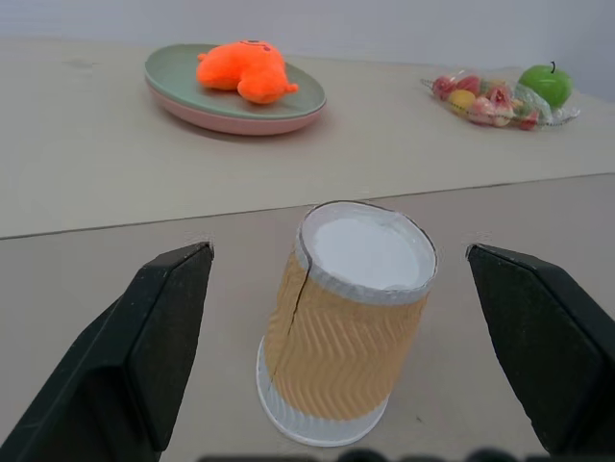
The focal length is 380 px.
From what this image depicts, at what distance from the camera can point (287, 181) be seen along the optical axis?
1.074ft

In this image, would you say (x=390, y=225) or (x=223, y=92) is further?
(x=223, y=92)

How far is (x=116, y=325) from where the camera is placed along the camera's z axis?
0.208ft

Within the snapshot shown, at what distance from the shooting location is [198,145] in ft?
1.142

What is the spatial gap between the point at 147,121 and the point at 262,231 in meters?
0.191

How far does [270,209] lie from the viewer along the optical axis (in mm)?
293

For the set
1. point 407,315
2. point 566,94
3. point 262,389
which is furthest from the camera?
point 566,94

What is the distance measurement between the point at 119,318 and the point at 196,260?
0.092 feet

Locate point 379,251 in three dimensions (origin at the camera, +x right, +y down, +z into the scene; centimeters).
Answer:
(2.6, 0.7, 13.8)

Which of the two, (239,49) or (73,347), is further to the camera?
(239,49)

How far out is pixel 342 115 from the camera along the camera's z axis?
0.467 metres

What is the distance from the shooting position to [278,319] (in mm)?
155

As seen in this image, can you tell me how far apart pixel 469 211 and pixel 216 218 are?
0.221 meters

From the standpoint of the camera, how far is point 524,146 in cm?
48.8

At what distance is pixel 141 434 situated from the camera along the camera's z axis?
2.62 inches

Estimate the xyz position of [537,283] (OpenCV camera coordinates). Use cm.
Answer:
(4.5, 1.0, 7.3)

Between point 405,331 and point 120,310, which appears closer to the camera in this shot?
point 120,310

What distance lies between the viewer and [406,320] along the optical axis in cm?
14.0

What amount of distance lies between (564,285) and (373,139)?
0.371 metres

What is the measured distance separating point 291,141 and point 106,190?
18.0cm

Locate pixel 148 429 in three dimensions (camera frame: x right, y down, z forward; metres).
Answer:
(-0.028, 0.035, 0.066)

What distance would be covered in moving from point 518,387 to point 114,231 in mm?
240

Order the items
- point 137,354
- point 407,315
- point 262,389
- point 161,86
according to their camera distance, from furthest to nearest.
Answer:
point 161,86
point 262,389
point 407,315
point 137,354
